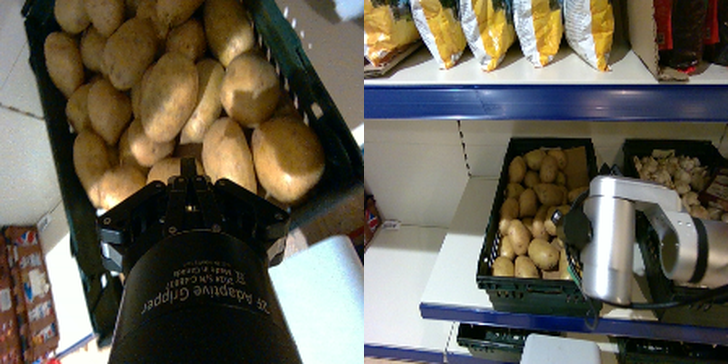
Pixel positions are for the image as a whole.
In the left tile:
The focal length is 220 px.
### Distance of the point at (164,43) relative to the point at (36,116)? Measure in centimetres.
Close to 53.0 cm.

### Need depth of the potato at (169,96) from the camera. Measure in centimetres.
The potato at (169,96) sits about 26.2 cm away.

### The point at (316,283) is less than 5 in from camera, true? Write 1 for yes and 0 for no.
0

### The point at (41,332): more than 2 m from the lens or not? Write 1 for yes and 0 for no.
0

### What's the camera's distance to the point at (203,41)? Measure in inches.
I'd say 12.6 in.

